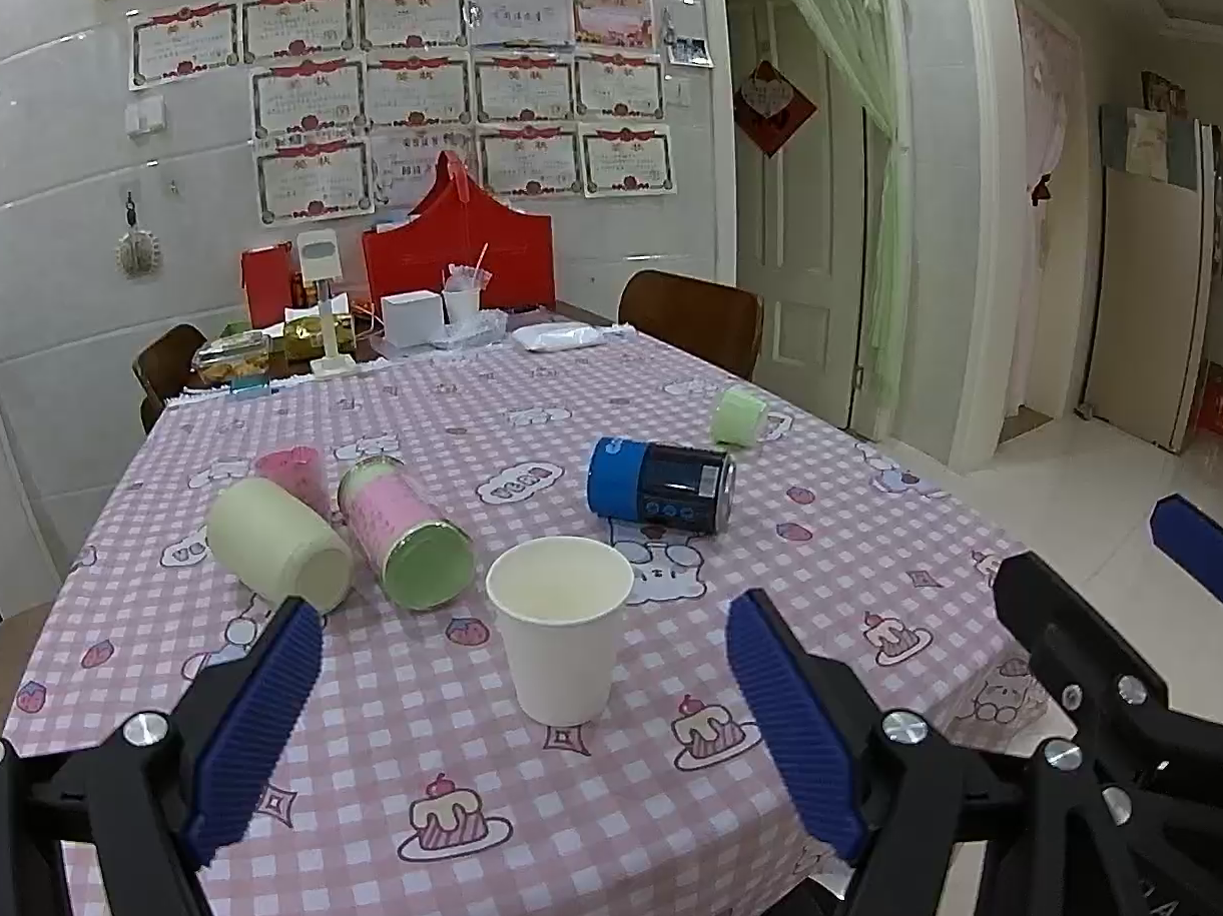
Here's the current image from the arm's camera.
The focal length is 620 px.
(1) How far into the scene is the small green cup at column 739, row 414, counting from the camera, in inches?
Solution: Somewhere near 23.8 in.
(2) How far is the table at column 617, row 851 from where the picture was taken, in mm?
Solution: Around 236 mm.
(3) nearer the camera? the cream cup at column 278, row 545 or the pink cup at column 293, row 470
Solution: The cream cup is the nearer one.
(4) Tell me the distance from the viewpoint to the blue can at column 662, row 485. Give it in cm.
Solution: 46.9 cm from the camera.
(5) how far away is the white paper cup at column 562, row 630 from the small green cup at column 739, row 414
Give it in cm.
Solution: Close to 40.5 cm.
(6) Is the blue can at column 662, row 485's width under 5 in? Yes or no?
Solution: yes
